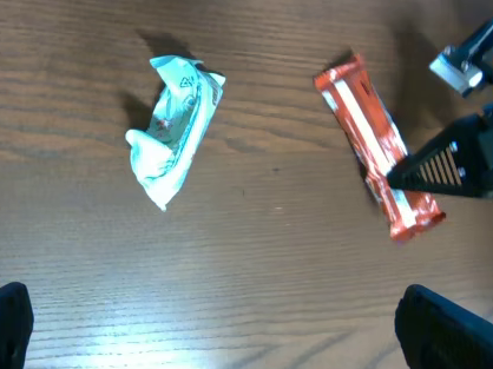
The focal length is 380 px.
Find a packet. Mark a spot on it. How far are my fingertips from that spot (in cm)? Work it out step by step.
Where the fingertips would meet: pixel (208, 306), depth: about 9.5 cm
Packet: pixel (412, 210), depth: about 37.8 cm
Forward = object depth - fingertip depth = 37.8 - 9.5 = 28.3 cm
Right of the fingertips: about 19.9 cm
Down from the fingertips: about 0.6 cm
Straight-line distance = sqrt(forward^2 + right^2 + down^2) = sqrt(28.3^2 + 19.9^2 + 0.6^2) = 34.6 cm
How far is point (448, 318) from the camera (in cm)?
7.6
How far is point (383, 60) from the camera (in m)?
0.394
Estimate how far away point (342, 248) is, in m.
0.377
